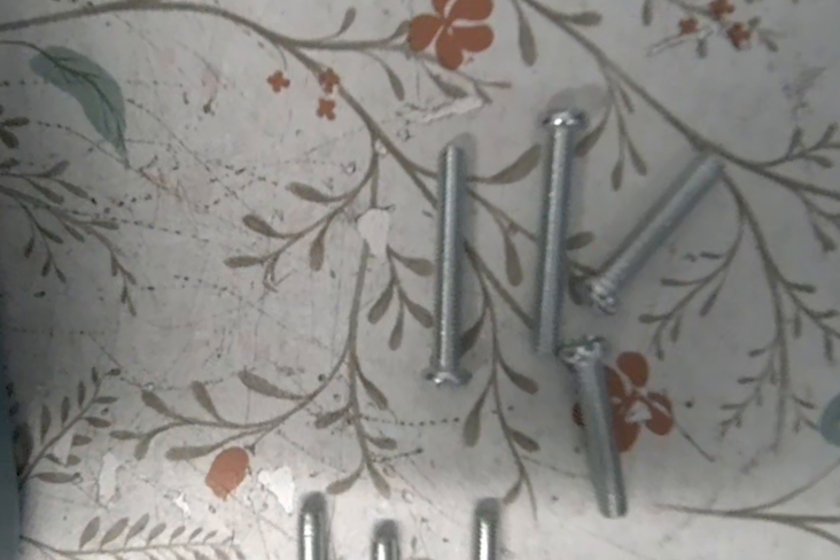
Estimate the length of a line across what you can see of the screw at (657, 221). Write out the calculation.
Physical span ≈ 3.5 cm
Edges: (591, 306), (712, 152)
Apparent span = √((712 − 591)² + (306 − 152)²) = 196 px
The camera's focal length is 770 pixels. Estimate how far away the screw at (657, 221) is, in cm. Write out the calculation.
Depth = focal length × physical span ÷ apparent span = 770 × 3.5 ÷ 196 = 13.8 cm
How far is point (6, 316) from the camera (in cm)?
16.4
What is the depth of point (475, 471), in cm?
15.7
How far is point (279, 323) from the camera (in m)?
0.16
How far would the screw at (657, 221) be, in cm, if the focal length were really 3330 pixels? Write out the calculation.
Depth = focal length × physical span ÷ apparent span = 3330 × 3.5 ÷ 196 = 59.5 cm
